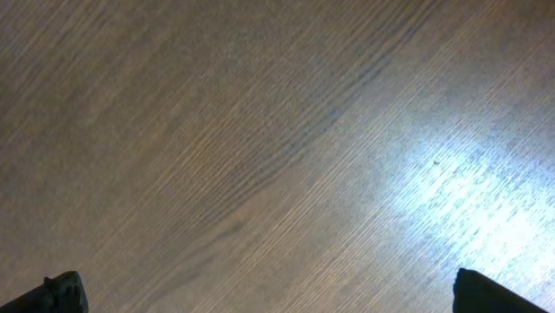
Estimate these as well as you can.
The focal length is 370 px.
1. Which is the far one, the surface at [521, 225] or the surface at [52, 129]?
(A) the surface at [521, 225]
(B) the surface at [52, 129]
A
2. How far does the surface at [314, 127] lie from the point of view of this shot?
(A) 573 millimeters
(B) 821 millimeters
(C) 400 millimeters
(D) 279 millimeters
D
3. Give me the depth of the surface at [496, 141].
(A) 507 millimeters
(B) 176 millimeters
(C) 104 millimeters
(D) 299 millimeters
D
4. Say whether the surface at [176, 93] is located less than 450 millimeters from the camera that shot this.
(A) Yes
(B) No
A
5. Work out how far the surface at [98, 292] is from the camera's viewpoint.
(A) 126 millimeters
(B) 275 millimeters
(C) 58 millimeters
B
6. Distance of the surface at [311, 102] from the lens?
(A) 410 millimeters
(B) 276 millimeters
(C) 186 millimeters
(D) 609 millimeters
B
